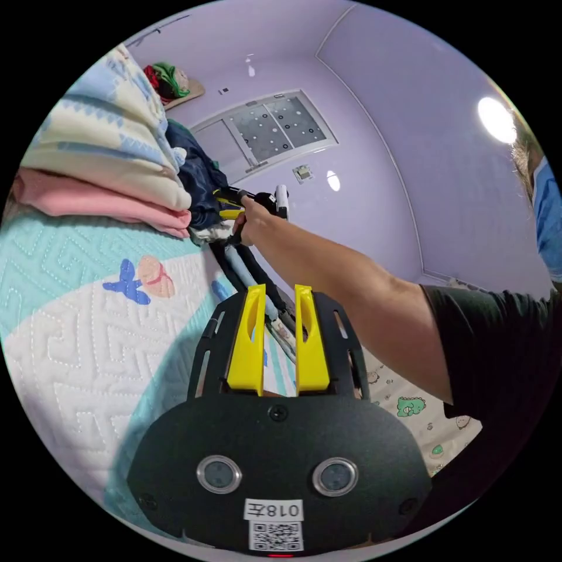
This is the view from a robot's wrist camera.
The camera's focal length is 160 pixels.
From where this photo was taken, how far away is the spot at (293, 173)? Measure in centimetres.
164.2 cm.

Give the depth of the spot at (178, 304) relative to the camera. Measure in centimetres.
19.8 cm.

Which is the more distant of the spot at (388, 198) and the spot at (226, 288)?
The spot at (388, 198).

